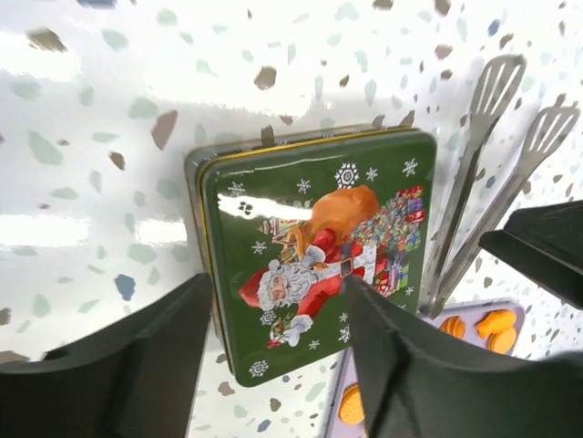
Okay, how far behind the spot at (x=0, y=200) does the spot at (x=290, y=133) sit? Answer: 6.7cm.
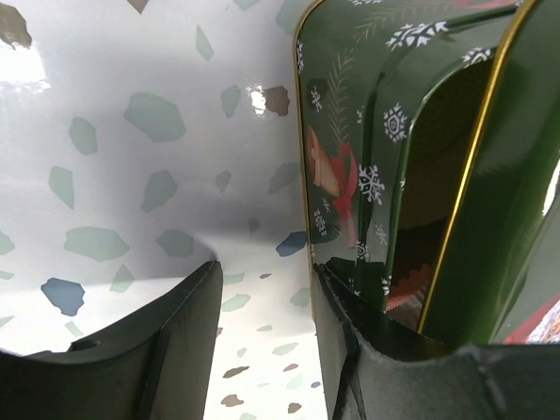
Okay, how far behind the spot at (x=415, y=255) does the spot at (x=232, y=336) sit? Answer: 9.6cm.
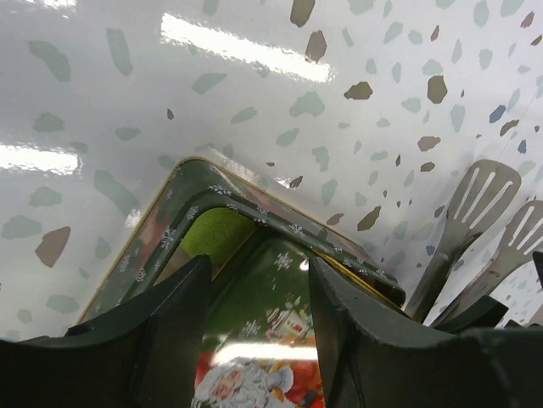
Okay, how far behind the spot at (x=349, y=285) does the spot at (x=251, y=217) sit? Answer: 4.4cm.
